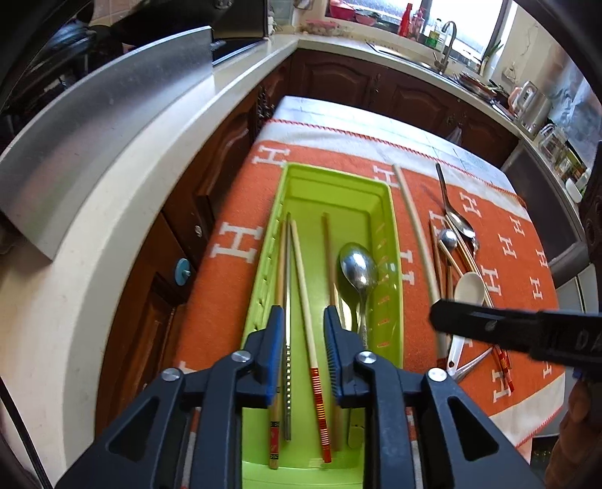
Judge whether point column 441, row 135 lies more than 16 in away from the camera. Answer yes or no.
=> Yes.
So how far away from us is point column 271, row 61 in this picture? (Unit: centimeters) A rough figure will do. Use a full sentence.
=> The range from the camera to point column 271, row 61 is 36 cm.
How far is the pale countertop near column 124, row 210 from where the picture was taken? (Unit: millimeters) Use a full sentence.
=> Relative to the camera, the pale countertop near column 124, row 210 sits at a depth of 125 mm.
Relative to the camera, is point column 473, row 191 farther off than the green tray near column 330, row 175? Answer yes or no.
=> Yes.
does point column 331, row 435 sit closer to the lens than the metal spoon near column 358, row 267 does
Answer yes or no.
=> Yes.
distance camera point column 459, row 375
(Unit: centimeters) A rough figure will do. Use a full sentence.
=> Point column 459, row 375 lies at roughly 18 cm from the camera.
